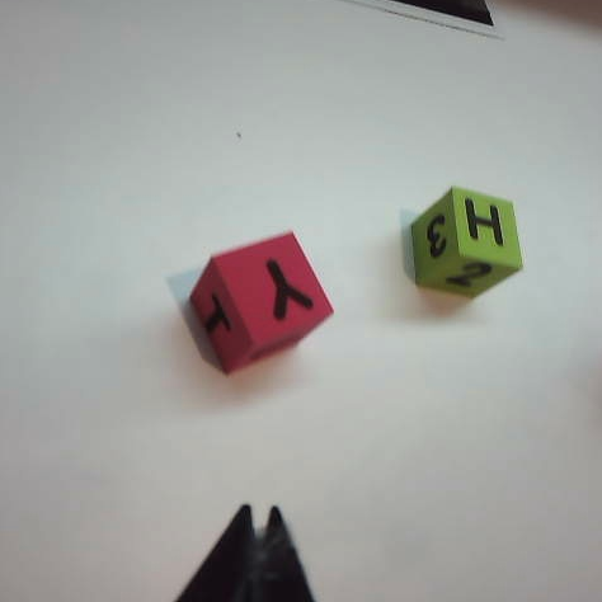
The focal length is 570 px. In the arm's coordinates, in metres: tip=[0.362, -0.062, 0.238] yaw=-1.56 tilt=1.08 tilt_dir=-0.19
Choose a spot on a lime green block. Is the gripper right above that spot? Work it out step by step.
Lime green block: pixel (465, 236)
Where the gripper would land: (127, 596)
Gap right in the picture ≈ 0.164 m
Gap up in the picture ≈ 0.206 m
Picture right, in the arm's axes = (cos(yaw), sin(yaw)) = (cos(-1.56), sin(-1.56)) = (0.011, -1.000)
Picture up, in the arm's axes = (-sin(yaw), cos(yaw)) = (1.000, 0.011)
Move = gap right * picture right + gap up * picture up = 0.164 * (0.011, -1.000) + 0.206 * (1.000, 0.011) = (0.208, -0.162) m
Goal = tip + move = (0.362, -0.062) + (0.208, -0.162) = (0.570, -0.224) m
Distance to move = sqrt(0.208^2 + (-0.162)^2) = 0.264 m
Lined up (within 0.02 m)? 0.264 >= 0.02, so no
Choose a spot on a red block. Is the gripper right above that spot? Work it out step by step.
Red block: pixel (257, 297)
Where the gripper would land: (127, 596)
Gap right in the picture ≈ 0.032 m
Gap up in the picture ≈ 0.130 m
Picture right, in the arm's axes = (cos(yaw), sin(yaw)) = (cos(-1.56), sin(-1.56)) = (0.011, -1.000)
Picture up, in the arm's axes = (-sin(yaw), cos(yaw)) = (1.000, 0.011)
Move = gap right * picture right + gap up * picture up = 0.032 * (0.011, -1.000) + 0.130 * (1.000, 0.011) = (0.130, -0.031) m
Goal = tip + move = (0.362, -0.062) + (0.130, -0.031) = (0.492, -0.093) m
Distance to move = sqrt(0.130^2 + (-0.031)^2) = 0.134 m
Lined up (within 0.02 m)? 0.134 >= 0.02, so no
